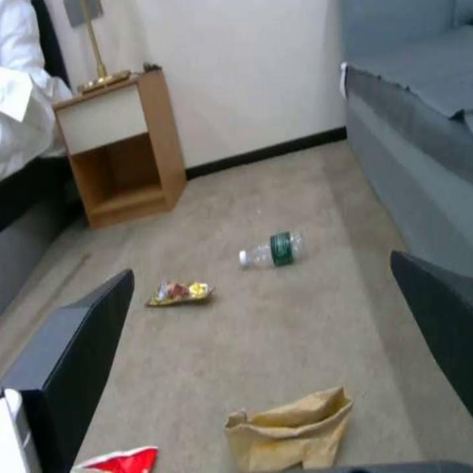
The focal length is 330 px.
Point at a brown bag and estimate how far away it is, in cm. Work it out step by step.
Position in the image: (290, 431)
Endpoints: (231, 453), (348, 422)
Apparent span = sqrt((348 - 231)**2 + (453 - 422)**2) = 121 px
Real span ~ 17.2 cm
Distance = focal length * real span / apparent span = 330 * 17.2 / 121 = 46.9 cm
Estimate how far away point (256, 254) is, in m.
0.901
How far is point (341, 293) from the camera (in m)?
0.737
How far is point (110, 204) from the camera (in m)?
1.489
